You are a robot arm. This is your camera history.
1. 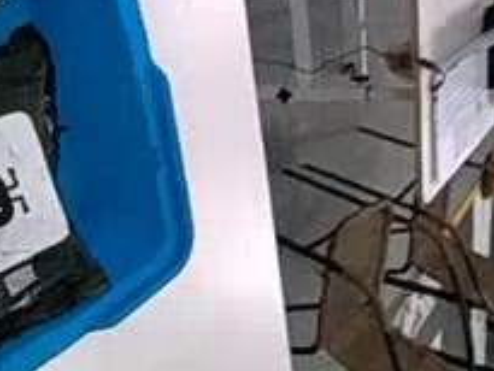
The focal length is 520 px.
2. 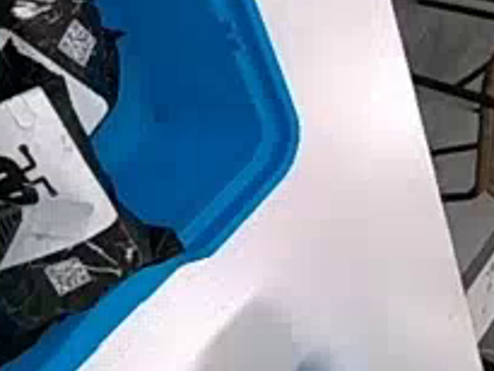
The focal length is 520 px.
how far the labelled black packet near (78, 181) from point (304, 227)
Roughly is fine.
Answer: about 25 cm
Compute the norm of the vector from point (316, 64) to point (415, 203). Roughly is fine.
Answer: about 20 cm
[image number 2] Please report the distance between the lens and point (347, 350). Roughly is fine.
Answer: about 47 cm
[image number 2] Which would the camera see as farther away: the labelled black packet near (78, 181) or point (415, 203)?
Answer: point (415, 203)
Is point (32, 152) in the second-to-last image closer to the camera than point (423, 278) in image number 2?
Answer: yes
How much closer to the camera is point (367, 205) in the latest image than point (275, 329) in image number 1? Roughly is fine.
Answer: 14 cm
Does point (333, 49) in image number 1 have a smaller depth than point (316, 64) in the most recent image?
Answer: no
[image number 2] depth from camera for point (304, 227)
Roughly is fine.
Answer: about 40 cm
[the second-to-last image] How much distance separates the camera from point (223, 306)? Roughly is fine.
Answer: about 50 cm
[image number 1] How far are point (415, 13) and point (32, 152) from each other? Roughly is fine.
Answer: about 90 cm
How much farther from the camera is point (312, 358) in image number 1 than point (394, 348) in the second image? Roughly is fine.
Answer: 199 cm
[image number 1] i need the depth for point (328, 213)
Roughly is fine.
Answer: about 244 cm
